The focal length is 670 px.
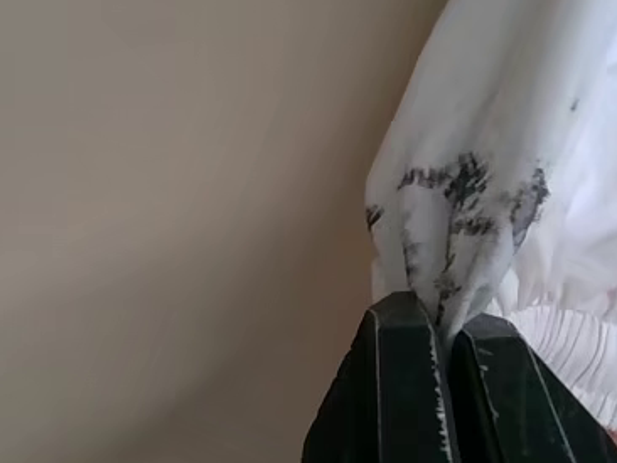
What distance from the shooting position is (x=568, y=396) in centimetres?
6.6

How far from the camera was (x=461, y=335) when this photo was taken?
7.4 centimetres

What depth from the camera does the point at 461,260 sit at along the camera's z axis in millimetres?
80

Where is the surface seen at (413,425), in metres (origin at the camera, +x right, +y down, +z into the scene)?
(0.010, 0.018, 0.062)

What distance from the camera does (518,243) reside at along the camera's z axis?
0.258 feet

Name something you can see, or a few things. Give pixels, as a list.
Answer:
- gathered waistband (594,367)

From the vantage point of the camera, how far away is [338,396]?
0.07 m

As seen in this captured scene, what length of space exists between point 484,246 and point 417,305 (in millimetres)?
11

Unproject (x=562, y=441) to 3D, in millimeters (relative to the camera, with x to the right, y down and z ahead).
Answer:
(24, 20, 60)

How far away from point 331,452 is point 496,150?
45mm

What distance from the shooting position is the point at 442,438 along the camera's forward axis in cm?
6.0

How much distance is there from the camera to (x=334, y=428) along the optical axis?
6.5cm

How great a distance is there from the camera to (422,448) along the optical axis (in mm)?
59
